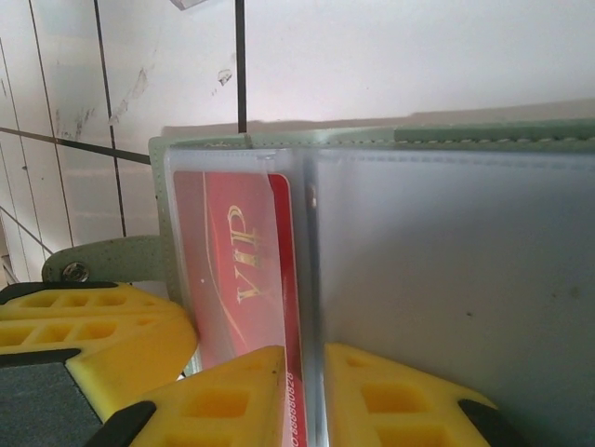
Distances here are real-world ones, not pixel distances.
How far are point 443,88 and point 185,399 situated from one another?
7.3 cm

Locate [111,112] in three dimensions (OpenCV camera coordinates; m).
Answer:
(-0.087, -0.054, 0.171)

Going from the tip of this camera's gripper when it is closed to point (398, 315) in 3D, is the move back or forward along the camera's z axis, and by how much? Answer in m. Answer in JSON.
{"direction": "back", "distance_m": 0.017}

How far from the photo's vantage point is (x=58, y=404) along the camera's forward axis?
100mm

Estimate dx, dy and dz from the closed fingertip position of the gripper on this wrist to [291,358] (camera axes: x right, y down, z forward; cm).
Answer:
(-0.4, 0.0, 0.3)

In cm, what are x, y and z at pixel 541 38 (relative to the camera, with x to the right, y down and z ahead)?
(3.7, -2.9, 5.6)

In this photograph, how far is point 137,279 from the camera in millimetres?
159

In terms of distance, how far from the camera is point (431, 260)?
0.225ft

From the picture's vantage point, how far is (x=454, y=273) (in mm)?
66

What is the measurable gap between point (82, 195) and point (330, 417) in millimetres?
211

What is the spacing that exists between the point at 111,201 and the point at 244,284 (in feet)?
0.417

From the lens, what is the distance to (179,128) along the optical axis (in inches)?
5.20

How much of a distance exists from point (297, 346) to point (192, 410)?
3.4cm

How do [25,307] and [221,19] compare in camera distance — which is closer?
[221,19]

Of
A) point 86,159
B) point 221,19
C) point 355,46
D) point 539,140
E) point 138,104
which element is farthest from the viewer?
point 86,159

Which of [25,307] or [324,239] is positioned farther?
[25,307]

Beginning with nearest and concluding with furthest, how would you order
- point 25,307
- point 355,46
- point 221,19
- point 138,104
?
point 355,46, point 221,19, point 25,307, point 138,104

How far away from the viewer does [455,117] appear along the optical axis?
0.219ft

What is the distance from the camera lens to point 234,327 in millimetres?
113

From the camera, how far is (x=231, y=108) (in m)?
0.110

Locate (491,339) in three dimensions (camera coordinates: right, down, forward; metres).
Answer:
(0.034, 0.020, 0.064)

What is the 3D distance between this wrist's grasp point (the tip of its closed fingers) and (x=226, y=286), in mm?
34

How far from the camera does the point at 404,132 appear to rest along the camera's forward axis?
0.073 metres

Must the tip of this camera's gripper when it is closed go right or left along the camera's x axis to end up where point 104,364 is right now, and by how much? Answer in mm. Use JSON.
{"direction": "left", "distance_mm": 57}

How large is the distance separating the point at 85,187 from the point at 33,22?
0.107 meters

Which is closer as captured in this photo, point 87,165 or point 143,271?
point 143,271

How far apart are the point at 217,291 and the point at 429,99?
0.269 feet
